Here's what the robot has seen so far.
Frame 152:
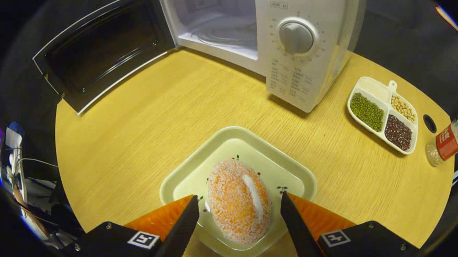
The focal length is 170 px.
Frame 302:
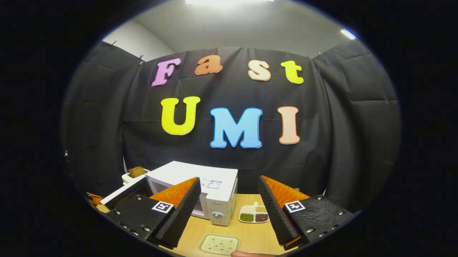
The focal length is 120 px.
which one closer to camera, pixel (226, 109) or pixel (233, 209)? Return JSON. {"value": "pixel (233, 209)"}
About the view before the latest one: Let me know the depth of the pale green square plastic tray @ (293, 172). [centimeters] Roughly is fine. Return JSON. {"value_cm": 18}
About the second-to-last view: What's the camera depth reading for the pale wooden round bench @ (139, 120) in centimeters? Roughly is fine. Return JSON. {"value_cm": 27}
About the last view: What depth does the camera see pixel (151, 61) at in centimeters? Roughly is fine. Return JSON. {"value_cm": 76}
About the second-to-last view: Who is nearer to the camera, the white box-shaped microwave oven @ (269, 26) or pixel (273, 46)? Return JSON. {"value": "white box-shaped microwave oven @ (269, 26)"}
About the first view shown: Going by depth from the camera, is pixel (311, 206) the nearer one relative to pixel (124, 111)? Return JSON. {"value": true}
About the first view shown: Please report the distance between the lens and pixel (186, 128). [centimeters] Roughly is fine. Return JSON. {"value_cm": 24}
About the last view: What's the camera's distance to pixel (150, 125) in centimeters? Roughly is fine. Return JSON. {"value_cm": 77}
